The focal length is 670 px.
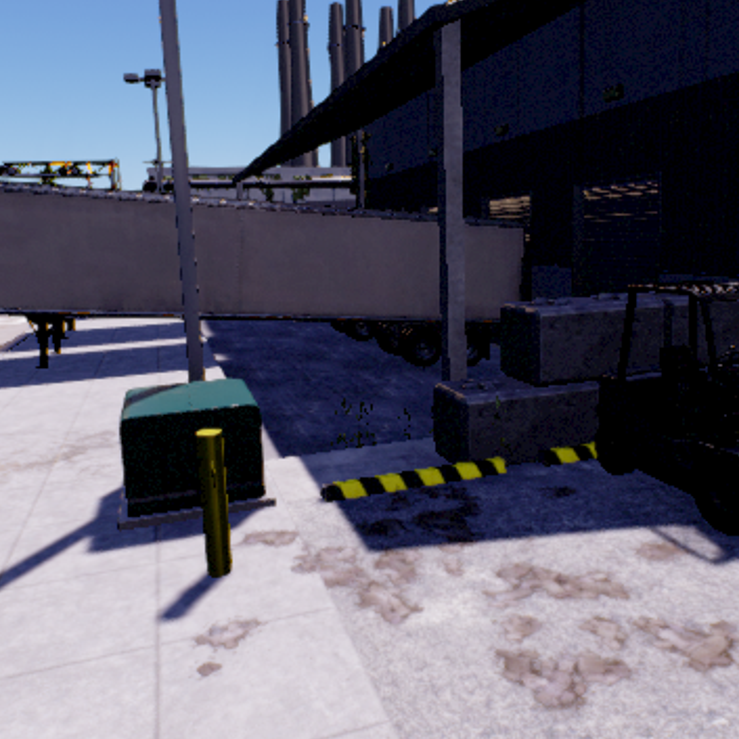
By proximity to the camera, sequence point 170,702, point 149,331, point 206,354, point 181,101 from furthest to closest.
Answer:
point 149,331 > point 206,354 > point 181,101 > point 170,702

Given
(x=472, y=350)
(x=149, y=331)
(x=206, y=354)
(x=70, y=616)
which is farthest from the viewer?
(x=149, y=331)

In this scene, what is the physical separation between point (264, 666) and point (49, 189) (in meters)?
13.2

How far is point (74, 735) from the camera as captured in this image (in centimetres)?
391

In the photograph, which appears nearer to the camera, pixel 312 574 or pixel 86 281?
pixel 312 574

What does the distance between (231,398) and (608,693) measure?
4372 millimetres

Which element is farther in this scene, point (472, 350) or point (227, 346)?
point (227, 346)

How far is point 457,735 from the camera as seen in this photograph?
12.9 ft

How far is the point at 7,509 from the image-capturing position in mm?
7216

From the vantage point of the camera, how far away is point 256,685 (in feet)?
13.9

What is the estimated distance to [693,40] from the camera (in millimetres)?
11772

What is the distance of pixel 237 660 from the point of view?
450 centimetres

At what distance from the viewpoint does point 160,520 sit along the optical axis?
6.66 metres

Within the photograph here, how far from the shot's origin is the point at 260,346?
69.0 feet

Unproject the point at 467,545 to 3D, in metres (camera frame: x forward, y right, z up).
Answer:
(6.23, 0.91, -1.60)

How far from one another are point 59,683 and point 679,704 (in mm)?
3809

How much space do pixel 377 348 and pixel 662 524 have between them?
1513 centimetres

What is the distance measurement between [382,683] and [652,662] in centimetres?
178

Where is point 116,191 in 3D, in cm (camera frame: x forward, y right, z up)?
(1490, -561, 399)

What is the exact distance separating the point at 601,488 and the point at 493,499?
124 centimetres

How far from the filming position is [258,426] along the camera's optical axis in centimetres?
684

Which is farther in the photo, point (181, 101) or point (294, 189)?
point (294, 189)

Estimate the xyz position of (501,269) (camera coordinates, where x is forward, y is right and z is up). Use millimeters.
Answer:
(17939, 3593, 2758)
